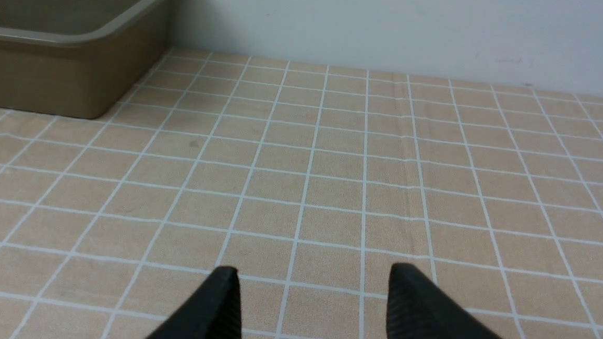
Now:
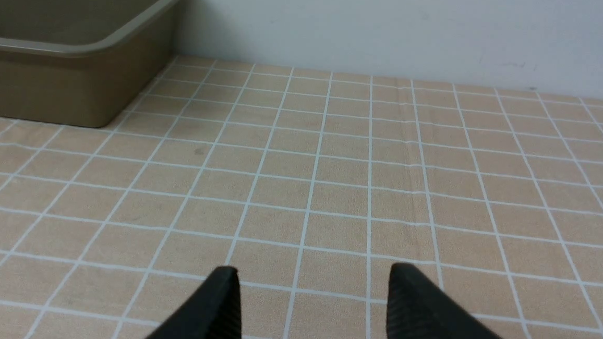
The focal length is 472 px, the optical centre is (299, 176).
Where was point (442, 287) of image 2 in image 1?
[436, 282]
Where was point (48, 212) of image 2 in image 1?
[41, 203]
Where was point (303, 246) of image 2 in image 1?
[297, 239]
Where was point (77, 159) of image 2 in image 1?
[70, 150]
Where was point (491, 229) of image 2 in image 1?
[484, 224]
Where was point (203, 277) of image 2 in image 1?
[197, 271]
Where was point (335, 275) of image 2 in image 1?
[329, 269]
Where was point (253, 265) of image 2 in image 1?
[247, 258]
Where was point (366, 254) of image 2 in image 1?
[361, 248]
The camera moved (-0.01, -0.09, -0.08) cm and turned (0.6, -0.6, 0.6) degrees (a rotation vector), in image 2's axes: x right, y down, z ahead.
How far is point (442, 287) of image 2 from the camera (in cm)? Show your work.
Same point in image 1: (436, 282)
Lens distortion: small
With the camera's turn undone = (436, 282) rotated by (-0.6, 0.6, -0.6) degrees = (443, 286)
Parallax in x = 443 - 442 = 1 px, too small to triangulate
Depth by eye ≈ 31.1 cm
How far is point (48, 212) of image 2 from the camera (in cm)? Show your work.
Same point in image 1: (41, 203)
Lens distortion: small
With the camera's turn undone = (41, 203) rotated by (-0.6, 0.6, -0.6) degrees = (48, 210)
Parallax in y = 210 - 212 = -2 px, too small to triangulate
Depth by eye ≈ 35.0 cm
